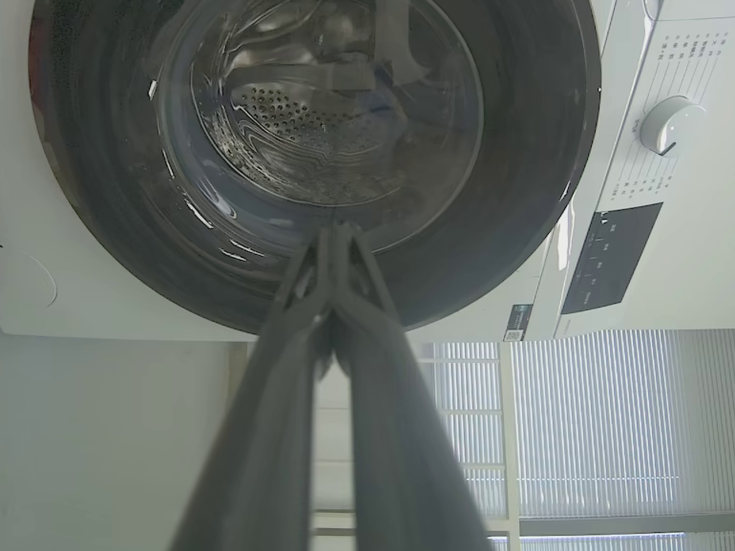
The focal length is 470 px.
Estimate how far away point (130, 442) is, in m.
1.04
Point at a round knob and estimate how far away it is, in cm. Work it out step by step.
Location: (672, 123)
Opposite edges: (658, 153), (685, 98)
Size in the image = √((685 − 658)² + (153 − 98)²) = 61 px
Actual size ≈ 5.5 cm
Distance = focal length × actual size / size in the image = 470 × 5.5 / 61 = 42.4 cm
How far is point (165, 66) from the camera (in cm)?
42.5
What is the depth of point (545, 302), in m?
0.57
